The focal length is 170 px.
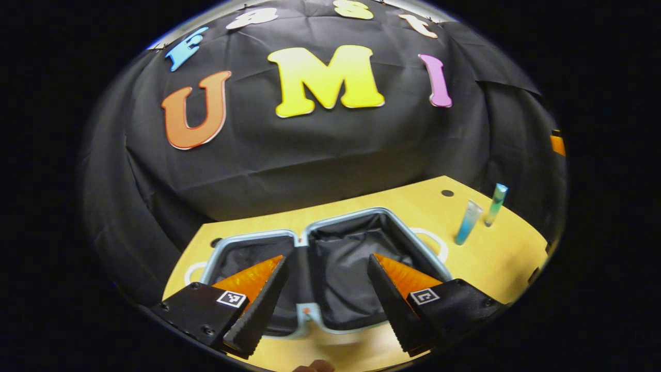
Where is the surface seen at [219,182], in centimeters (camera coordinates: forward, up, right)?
(47.7, 2.7, -37.7)

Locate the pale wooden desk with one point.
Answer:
[496, 253]

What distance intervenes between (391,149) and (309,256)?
0.46 metres

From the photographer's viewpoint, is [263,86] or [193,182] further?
[193,182]

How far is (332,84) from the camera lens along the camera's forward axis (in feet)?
1.34

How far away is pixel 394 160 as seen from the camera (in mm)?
554

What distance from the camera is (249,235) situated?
0.35 m

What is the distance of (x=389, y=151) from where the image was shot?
0.53 m

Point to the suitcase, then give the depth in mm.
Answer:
[335,268], 307 mm

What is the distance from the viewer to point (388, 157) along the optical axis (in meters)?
0.54

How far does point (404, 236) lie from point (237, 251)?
1.272 feet

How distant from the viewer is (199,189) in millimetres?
466

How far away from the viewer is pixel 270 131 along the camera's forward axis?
44.6 cm

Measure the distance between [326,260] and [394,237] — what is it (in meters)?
0.16

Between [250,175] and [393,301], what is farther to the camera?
[250,175]

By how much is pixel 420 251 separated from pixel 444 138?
581 millimetres

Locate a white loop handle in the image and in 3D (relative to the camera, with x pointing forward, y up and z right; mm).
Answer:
(436, 243), at (312, -145, 253)

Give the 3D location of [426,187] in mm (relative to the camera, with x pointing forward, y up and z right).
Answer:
(584, 6, 391)

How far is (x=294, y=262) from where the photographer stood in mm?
289
